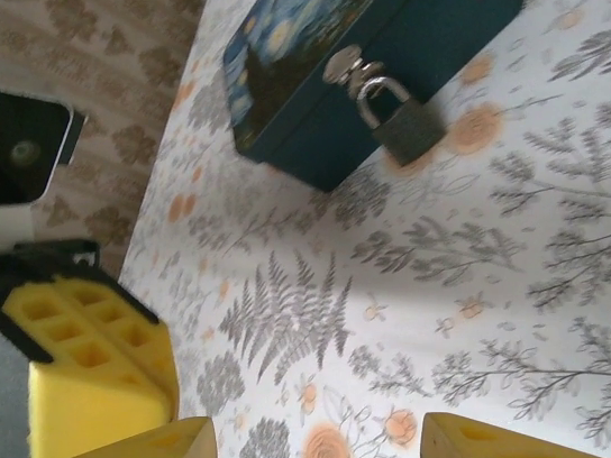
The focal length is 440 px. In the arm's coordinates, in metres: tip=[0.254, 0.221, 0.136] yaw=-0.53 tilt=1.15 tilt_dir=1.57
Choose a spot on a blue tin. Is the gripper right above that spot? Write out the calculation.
Blue tin: pixel (295, 122)
Going straight down, the gripper lands at: (558, 452)
Gap right in the picture ≈ -0.074 m
Gap up in the picture ≈ 0.182 m
Picture right, in the arm's axes = (cos(yaw), sin(yaw)) = (cos(-0.53), sin(-0.53)) = (0.863, -0.506)
Picture up, in the arm's axes = (-sin(yaw), cos(yaw)) = (0.506, 0.863)
Move = gap right · picture right + gap up · picture up = -0.074 · (0.863, -0.506) + 0.182 · (0.506, 0.863) = (0.028, 0.195) m
Goal = tip + move = (0.254, 0.221) + (0.028, 0.195) = (0.282, 0.416) m
Length of the move = √(0.028² + 0.195²) = 0.197 m
Lined up (within 0.02 m)? 0.197 ≥ 0.02, so no
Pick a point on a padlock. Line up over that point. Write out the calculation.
Padlock: pixel (408, 134)
Going straight down, the gripper lands at: (558, 452)
Gap right in the picture ≈ -0.029 m
Gap up in the picture ≈ 0.168 m
Picture right, in the arm's axes = (cos(yaw), sin(yaw)) = (cos(-0.53), sin(-0.53)) = (0.863, -0.506)
Picture up, in the arm's axes = (-sin(yaw), cos(yaw)) = (0.506, 0.863)
Move = gap right · picture right + gap up · picture up = -0.029 · (0.863, -0.506) + 0.168 · (0.506, 0.863) = (0.060, 0.160) m
Goal = tip + move = (0.254, 0.221) + (0.060, 0.160) = (0.314, 0.381) m
Length of the move = √(0.060² + 0.160²) = 0.171 m
Lined up already (within 0.02 m)? 0.171 ≥ 0.02, so no
